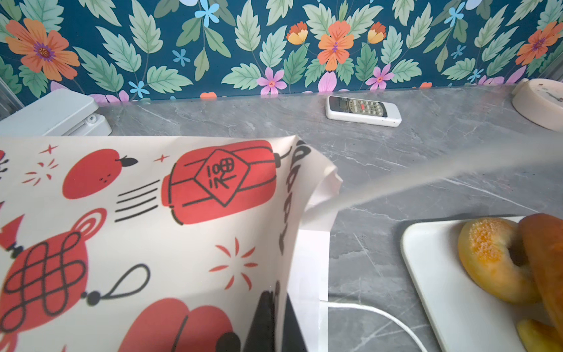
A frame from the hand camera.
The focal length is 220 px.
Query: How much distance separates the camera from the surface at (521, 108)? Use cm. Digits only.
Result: 46.5
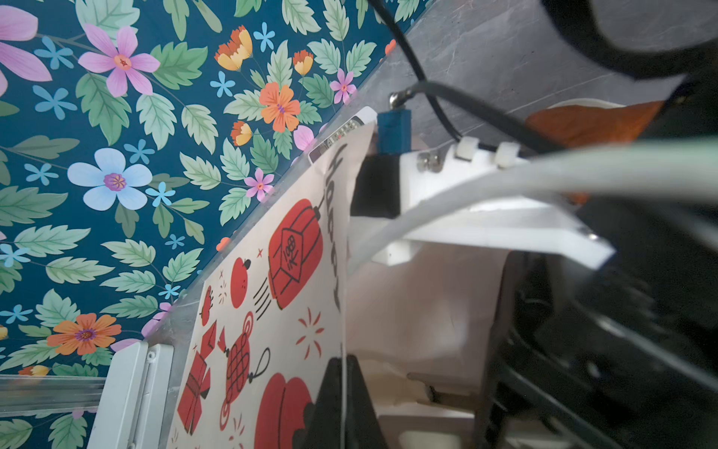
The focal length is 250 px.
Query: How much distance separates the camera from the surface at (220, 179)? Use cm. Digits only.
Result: 43.7
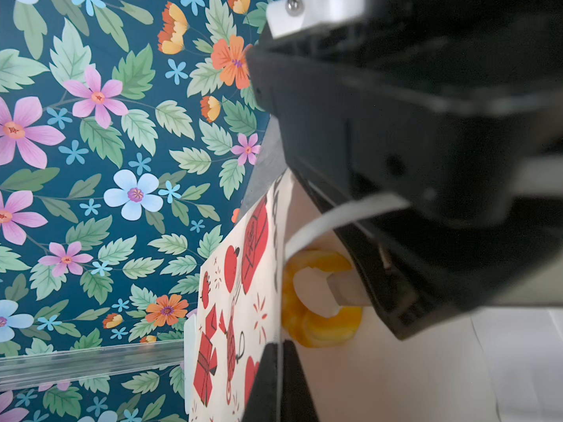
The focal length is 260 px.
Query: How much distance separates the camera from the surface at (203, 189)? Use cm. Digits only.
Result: 49.3
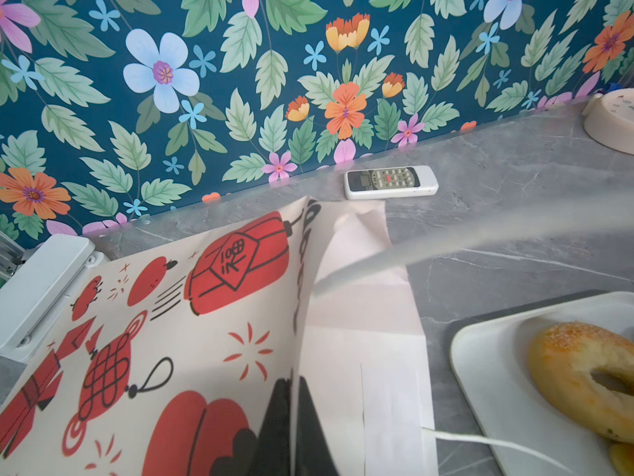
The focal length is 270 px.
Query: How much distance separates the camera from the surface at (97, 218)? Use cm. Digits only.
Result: 40.9
